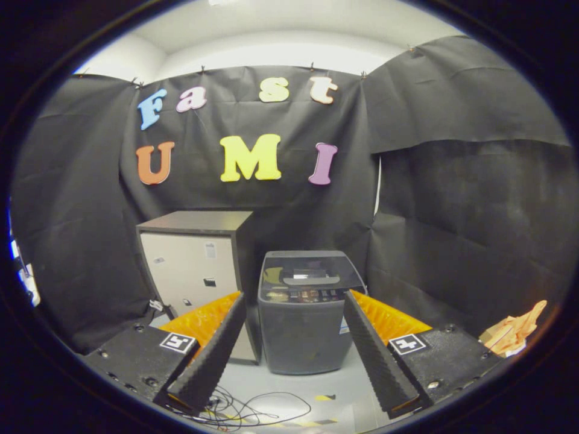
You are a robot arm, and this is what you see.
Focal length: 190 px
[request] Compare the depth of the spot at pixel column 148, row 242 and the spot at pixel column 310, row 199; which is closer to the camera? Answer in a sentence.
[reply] That would be the spot at pixel column 148, row 242.
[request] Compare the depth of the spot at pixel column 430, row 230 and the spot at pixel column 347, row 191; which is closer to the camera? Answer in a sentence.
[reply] That would be the spot at pixel column 430, row 230.
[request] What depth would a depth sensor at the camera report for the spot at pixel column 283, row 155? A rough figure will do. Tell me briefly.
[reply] 39 inches from the camera.
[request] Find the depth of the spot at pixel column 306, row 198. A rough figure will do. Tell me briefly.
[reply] Approximately 42 inches.
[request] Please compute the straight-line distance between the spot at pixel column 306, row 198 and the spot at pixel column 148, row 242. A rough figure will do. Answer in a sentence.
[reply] I'd say 32 inches.
